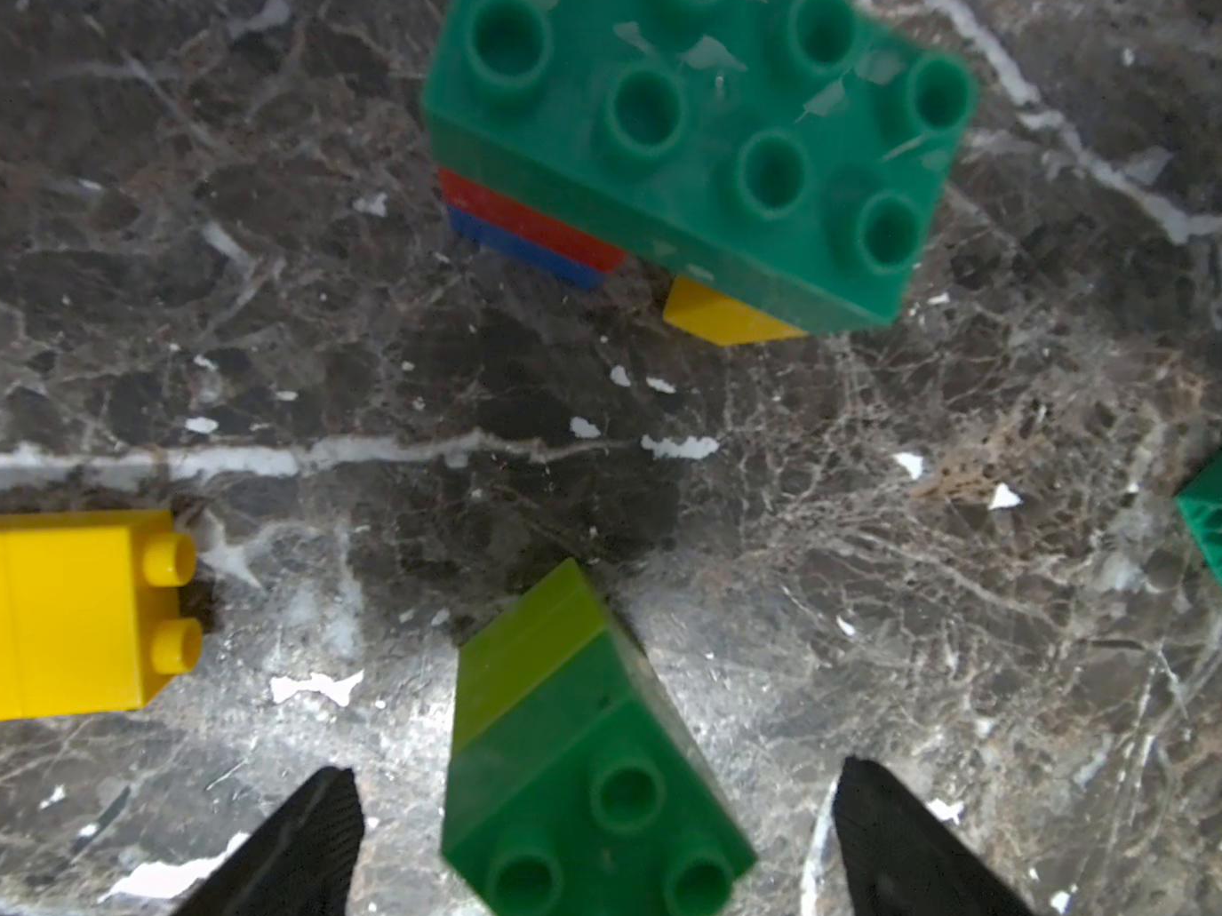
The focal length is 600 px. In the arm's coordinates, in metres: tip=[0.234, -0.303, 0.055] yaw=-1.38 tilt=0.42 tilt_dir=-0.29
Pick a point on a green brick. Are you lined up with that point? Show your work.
Green brick: pixel (730, 126)
Going straight down, the gripper lands at: (589, 788)
Gap right in the image: about 0.013 m
Gap up in the image: about 0.088 m
Image right, in the arm's axes = (cos(yaw), sin(yaw)) = (cos(-1.38), sin(-1.38)) = (0.190, -0.982)
Image up, in the arm's axes = (-sin(yaw), cos(yaw)) = (0.982, 0.190)
Move = gap right * image right + gap up * image up = 0.013 * (0.190, -0.982) + 0.088 * (0.982, 0.190) = (0.089, 0.004) m
New position = tip + move = (0.234, -0.303) + (0.089, 0.004) = (0.323, -0.299) m
Distance to move = sqrt(0.089^2 + 0.004^2) = 0.089 m
Lined up (within 0.02 m)? 0.089 >= 0.02, so no
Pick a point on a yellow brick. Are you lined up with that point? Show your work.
Yellow brick: pixel (31, 623)
Going straight down, the gripper lands at: (589, 788)
Gap right in the image: about -0.093 m
Gap up in the image: about 0.022 m
Image right, in the arm's axes = (cos(yaw), sin(yaw)) = (cos(-1.38), sin(-1.38)) = (0.190, -0.982)
Image up, in the arm's axes = (-sin(yaw), cos(yaw)) = (0.982, 0.190)
Move = gap right * image right + gap up * image up = -0.093 * (0.190, -0.982) + 0.022 * (0.982, 0.190) = (0.004, 0.096) m
New position = tip + move = (0.234, -0.303) + (0.004, 0.096) = (0.238, -0.207) m
Distance to move = sqrt(0.004^2 + 0.096^2) = 0.096 m
Lined up (within 0.02 m)? 0.096 >= 0.02, so no
